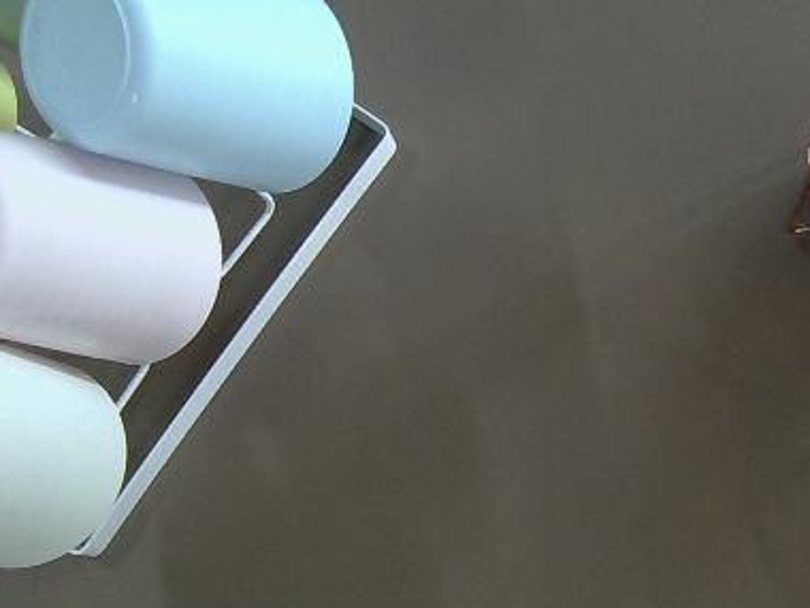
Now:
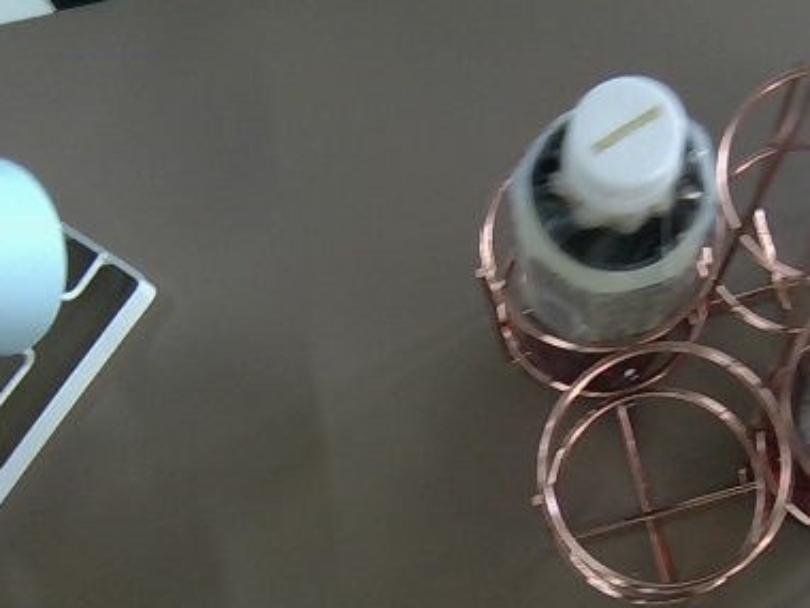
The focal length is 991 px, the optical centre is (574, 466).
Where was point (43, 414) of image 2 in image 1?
[286, 271]
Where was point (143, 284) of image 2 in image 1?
[387, 137]
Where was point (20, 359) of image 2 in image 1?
[261, 208]
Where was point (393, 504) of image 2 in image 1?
[656, 382]
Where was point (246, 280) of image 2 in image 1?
[497, 134]
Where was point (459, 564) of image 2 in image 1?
[727, 448]
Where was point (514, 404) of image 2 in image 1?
[792, 278]
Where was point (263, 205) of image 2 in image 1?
[515, 53]
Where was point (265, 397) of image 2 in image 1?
[518, 262]
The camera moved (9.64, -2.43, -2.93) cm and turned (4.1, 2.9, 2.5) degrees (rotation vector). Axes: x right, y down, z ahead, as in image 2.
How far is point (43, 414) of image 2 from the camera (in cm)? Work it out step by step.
In image 1: (286, 271)
Lens distortion: small
Corrected for the turn = (286, 271) rotated by (-4.1, -2.9, -2.5) degrees = (227, 355)
Disparity in x = 227 - 43 = 184 px
Pixels from centre = 227 - 574 = -347 px
Depth = (focal length * move right - pixels from centre * move ahead) / disparity = (991 * 9.64 - (-347) * (-2.93)) / 184 = (9553.24 - 1016.71) / 184 = 8536.53 / 184 = 46.4 cm
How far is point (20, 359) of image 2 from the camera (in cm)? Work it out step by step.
In image 1: (261, 208)
Lens distortion: small
Corrected for the turn = (261, 208) rotated by (-4.1, -2.9, -2.5) degrees = (201, 294)
Disparity in x = 201 - 20 = 181 px
Pixels from centre = 201 - 574 = -373 px
Depth = (focal length * move right - pixels from centre * move ahead) / disparity = (991 * 9.64 - (-373) * (-2.93)) / 181 = (9553.24 - 1092.89) / 181 = 8460.35 / 181 = 46.7 cm
